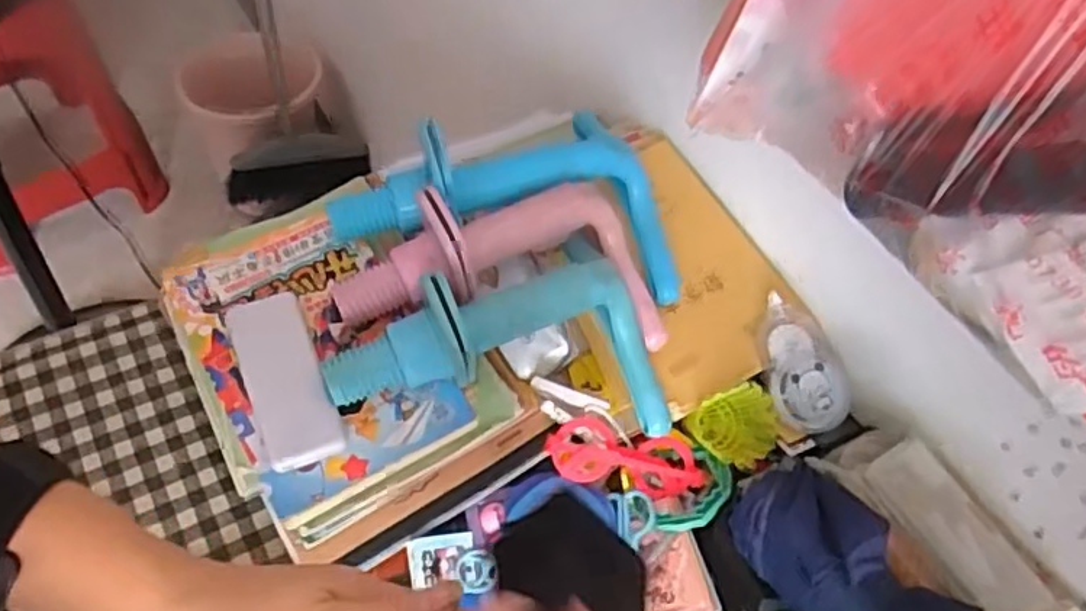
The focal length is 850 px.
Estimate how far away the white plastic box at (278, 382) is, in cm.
56.2
